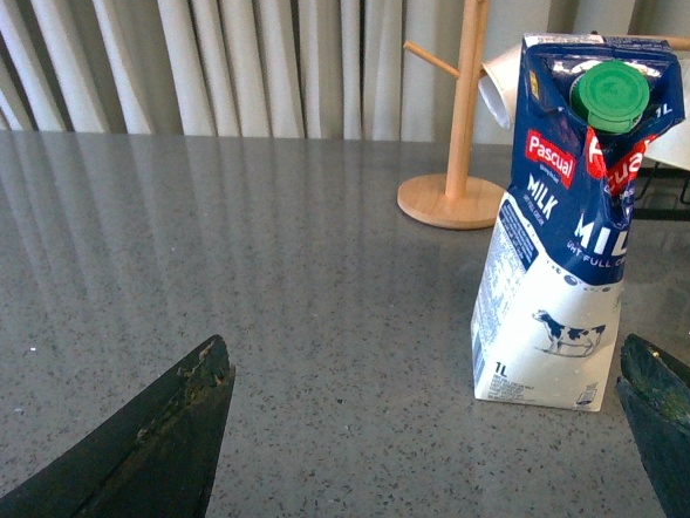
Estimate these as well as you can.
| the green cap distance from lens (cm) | 19.9 |
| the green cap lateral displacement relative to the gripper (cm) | right 9.3 |
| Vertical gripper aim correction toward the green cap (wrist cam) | up |
